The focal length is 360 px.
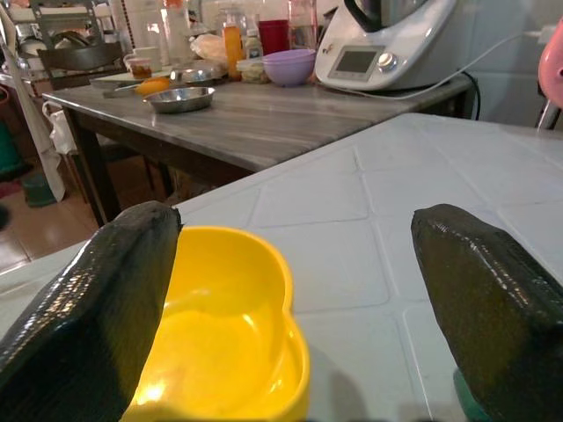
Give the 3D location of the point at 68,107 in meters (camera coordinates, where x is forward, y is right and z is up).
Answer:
(1.112, -0.660, 0.301)

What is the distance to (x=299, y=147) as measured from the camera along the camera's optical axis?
502 mm

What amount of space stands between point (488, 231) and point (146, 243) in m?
0.073

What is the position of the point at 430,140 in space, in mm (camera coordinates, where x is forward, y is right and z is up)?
(498, 212, 89)

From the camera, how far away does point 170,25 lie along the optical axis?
1324 millimetres

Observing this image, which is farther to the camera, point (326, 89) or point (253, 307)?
point (326, 89)

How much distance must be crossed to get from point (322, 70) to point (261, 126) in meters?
0.325

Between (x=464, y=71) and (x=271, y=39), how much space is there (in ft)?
2.058

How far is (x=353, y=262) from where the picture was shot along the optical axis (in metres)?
0.260

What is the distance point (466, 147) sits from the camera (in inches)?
18.25

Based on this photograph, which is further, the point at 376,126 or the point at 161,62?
the point at 161,62

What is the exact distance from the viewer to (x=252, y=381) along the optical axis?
175 millimetres

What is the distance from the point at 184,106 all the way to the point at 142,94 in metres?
0.282

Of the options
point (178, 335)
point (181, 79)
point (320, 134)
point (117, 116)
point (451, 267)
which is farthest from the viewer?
point (181, 79)

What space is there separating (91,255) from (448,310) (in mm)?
77

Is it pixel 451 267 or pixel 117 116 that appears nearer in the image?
pixel 451 267

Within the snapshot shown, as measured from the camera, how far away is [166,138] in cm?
63.5

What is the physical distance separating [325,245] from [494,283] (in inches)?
8.57

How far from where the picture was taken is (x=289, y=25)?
1.085 metres

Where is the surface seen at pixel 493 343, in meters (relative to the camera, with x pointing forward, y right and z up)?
(0.066, 0.040, -0.026)

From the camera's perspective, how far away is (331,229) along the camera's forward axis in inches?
11.96

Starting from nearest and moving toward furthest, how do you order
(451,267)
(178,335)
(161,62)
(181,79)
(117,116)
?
(451,267)
(178,335)
(117,116)
(181,79)
(161,62)

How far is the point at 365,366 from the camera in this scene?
0.603 ft
